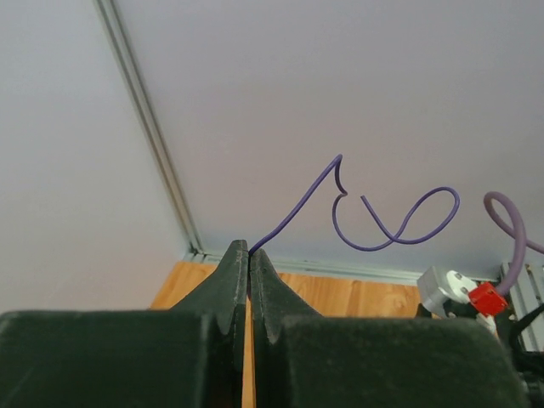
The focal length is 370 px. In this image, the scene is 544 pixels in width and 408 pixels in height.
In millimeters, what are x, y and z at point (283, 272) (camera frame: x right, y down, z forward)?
(26, 164, 882)

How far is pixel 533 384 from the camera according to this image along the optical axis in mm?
310

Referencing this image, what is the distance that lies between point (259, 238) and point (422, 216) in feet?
1.255

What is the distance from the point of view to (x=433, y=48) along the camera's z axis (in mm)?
583

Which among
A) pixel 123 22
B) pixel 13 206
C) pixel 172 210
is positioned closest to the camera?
pixel 13 206

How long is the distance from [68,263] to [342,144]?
544 millimetres

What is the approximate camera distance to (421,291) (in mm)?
330

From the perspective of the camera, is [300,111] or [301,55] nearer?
[301,55]

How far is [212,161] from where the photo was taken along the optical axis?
82.5 cm

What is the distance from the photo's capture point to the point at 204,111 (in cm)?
75.3

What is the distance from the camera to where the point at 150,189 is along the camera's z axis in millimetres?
820

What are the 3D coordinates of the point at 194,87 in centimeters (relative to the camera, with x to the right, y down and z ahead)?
(-15.6, -23.1, 72.6)

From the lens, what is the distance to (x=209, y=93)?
724 millimetres

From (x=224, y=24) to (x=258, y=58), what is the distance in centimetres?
8.2

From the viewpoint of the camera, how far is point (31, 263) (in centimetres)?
54.0

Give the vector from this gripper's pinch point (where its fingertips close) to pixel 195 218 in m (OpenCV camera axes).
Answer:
(-0.193, 0.019, 0.803)

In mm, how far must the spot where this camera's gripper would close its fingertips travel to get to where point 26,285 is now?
539

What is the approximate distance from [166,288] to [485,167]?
722 mm

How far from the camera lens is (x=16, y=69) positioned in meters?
0.498

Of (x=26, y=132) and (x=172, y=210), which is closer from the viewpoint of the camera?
(x=26, y=132)

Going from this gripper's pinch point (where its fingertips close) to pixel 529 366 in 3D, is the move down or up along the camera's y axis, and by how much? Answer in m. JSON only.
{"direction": "down", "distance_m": 0.118}

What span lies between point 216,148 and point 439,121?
1.441 ft

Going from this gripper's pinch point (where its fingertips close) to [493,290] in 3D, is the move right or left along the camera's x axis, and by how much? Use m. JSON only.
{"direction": "right", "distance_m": 0.180}

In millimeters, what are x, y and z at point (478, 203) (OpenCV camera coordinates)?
(396, -1, 726)

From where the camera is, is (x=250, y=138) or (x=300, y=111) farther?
(x=250, y=138)

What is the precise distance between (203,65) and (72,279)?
17.97 inches

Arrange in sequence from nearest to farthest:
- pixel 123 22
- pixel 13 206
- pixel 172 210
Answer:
pixel 13 206, pixel 123 22, pixel 172 210
